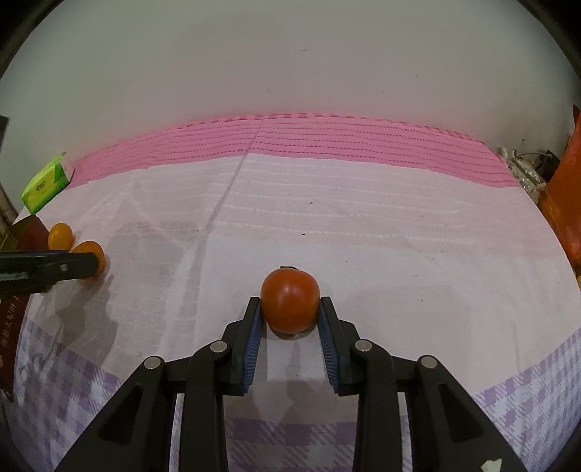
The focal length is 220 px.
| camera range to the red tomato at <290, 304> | 103 millimeters |
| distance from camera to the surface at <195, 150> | 271 millimeters |
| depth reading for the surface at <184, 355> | 107 millimeters |
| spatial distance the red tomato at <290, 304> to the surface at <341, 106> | 351 millimeters |
